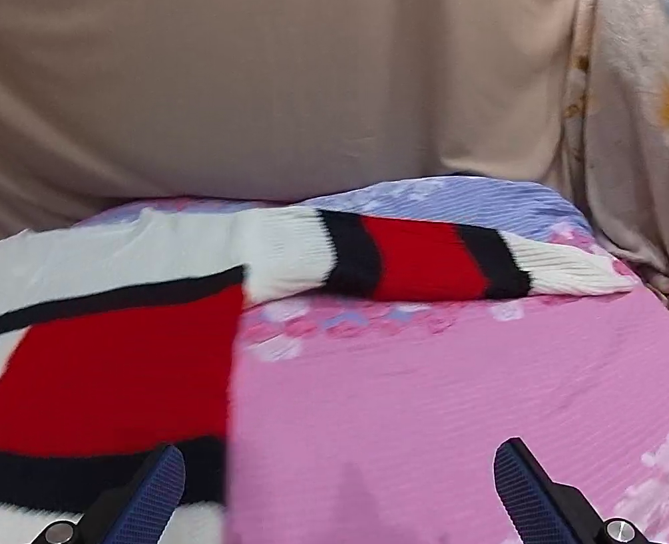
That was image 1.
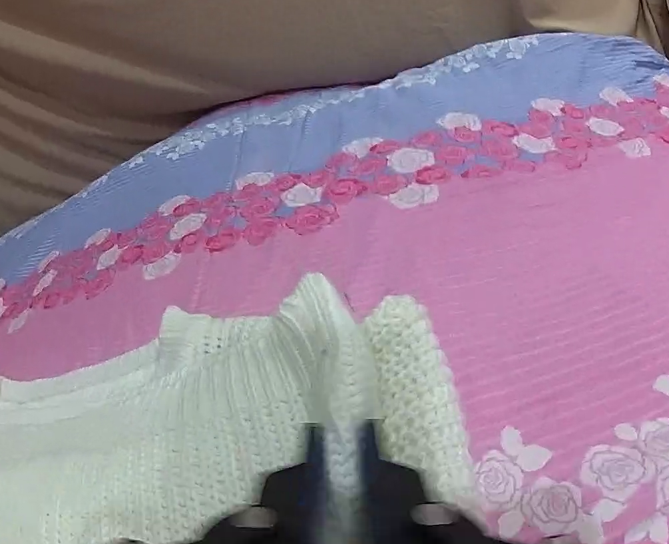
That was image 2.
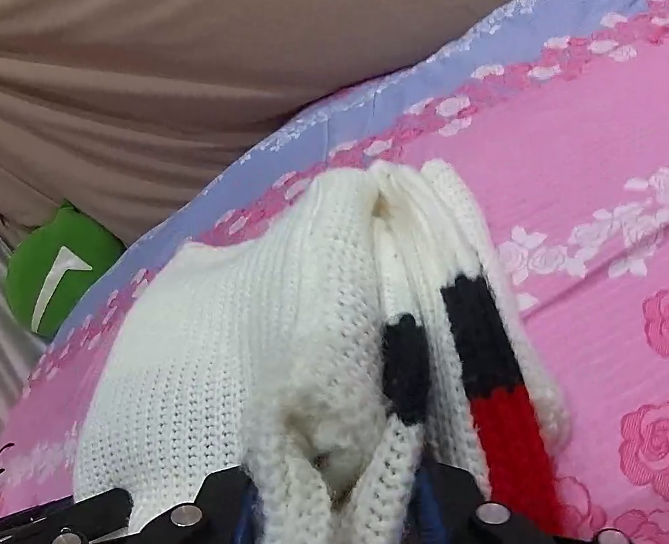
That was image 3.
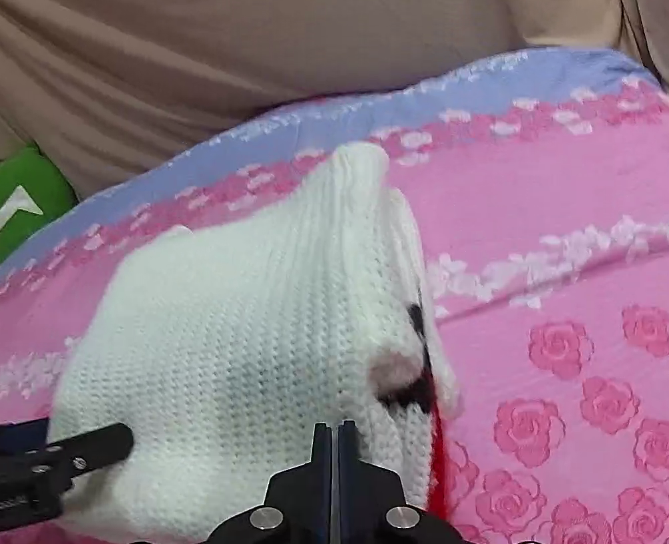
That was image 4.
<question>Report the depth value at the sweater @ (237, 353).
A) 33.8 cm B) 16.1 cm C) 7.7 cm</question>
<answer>B</answer>
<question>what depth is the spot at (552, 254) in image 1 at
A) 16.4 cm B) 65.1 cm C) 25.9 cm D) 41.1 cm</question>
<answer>D</answer>
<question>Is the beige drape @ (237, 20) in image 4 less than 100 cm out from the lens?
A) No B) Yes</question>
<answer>B</answer>
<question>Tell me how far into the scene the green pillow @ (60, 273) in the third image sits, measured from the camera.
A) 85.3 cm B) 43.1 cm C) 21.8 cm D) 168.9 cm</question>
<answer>A</answer>
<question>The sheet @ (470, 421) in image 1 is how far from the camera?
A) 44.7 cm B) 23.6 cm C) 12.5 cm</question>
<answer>B</answer>
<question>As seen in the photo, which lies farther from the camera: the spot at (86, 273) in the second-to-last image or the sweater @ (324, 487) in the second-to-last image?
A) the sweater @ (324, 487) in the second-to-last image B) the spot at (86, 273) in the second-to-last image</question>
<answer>B</answer>
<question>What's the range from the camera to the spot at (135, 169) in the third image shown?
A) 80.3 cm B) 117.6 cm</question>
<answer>A</answer>
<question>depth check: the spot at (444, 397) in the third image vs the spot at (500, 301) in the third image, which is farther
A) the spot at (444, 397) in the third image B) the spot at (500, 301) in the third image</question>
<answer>B</answer>
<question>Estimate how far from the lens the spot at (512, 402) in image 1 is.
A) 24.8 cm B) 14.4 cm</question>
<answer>A</answer>
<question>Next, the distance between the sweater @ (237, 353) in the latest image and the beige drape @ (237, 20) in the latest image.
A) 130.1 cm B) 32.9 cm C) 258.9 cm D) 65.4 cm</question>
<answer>D</answer>
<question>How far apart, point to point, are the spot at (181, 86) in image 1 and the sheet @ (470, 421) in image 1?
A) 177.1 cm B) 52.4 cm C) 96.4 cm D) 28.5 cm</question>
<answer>B</answer>
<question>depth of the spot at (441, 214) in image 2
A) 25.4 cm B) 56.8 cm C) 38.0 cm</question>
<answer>A</answer>
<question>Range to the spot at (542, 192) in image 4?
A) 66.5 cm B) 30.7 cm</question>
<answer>B</answer>
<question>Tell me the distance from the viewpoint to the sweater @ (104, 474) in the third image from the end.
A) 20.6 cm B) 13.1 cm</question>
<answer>B</answer>
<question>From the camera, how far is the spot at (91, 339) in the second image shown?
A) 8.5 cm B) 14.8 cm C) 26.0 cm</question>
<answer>C</answer>
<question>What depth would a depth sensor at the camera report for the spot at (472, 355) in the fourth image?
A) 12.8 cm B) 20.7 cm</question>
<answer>B</answer>
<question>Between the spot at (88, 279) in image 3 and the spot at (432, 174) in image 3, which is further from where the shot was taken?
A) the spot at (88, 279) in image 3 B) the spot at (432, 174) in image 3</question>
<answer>A</answer>
